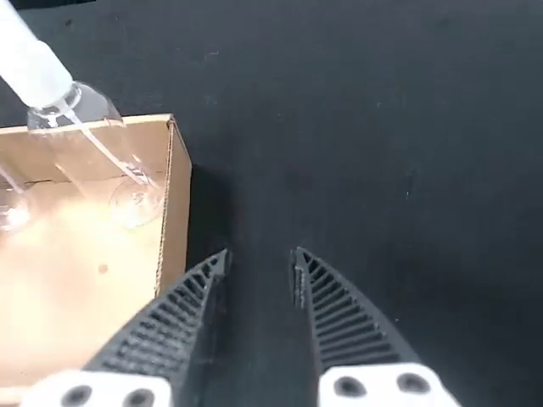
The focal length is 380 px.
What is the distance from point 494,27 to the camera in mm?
325

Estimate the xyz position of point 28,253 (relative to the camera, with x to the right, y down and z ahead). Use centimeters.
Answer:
(-16.9, 3.8, 27.6)

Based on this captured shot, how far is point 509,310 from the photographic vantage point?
22.8 cm

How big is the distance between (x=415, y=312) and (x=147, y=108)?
25.5cm

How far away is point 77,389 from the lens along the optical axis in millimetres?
77

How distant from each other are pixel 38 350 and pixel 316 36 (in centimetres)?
32.2

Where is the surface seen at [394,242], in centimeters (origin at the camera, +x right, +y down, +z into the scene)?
(8.4, 2.8, 25.4)

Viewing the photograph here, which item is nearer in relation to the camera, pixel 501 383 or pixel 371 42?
pixel 501 383

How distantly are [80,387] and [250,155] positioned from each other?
0.231m

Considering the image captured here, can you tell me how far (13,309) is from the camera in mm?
258

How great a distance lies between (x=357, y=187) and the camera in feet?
0.897

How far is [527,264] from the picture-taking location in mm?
237

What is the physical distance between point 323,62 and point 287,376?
0.806 feet

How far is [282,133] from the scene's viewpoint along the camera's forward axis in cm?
30.2

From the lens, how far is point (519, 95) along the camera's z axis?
293mm

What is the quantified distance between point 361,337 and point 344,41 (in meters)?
0.300

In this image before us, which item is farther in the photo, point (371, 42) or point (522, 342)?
point (371, 42)

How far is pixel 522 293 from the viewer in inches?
9.08

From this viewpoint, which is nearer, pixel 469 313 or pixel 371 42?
pixel 469 313

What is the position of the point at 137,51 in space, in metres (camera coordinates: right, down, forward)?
(-0.119, -0.137, 0.357)

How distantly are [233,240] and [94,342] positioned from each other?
0.108 m
